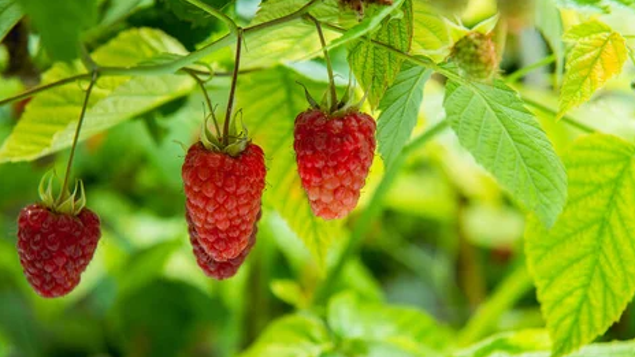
Query: How wide is the raspberry stem at pixel (75, 138), for grasping purposes in centimeters?
Result: 0.1
Query: What is the longest measurement of the ripe red raspberry at pixel (223, 197) in centimeters?
Result: 2.4
Query: The raspberry stem at pixel (75, 138) — how long is it in centimeters?
Result: 3.4
Query: Tell me how far into the scene the raspberry stem at pixel (75, 138) sits, measured from the camera. (Unit: centimeters)
Result: 29.7
Query: Give me the range from the camera to the ripe red raspberry at pixel (223, 197). (Unit: centimeters)
Result: 29.3
Query: Let's figure out how wide the green stem at pixel (372, 211) is. (Unit: centimeters)
Result: 0.5
Query: So how far away from us is the sunlit leaf at pixel (594, 241) in this picture in centimeters?
Result: 32.1
Query: How broad is the ripe red raspberry at pixel (223, 197) in centimeters?
Result: 1.7
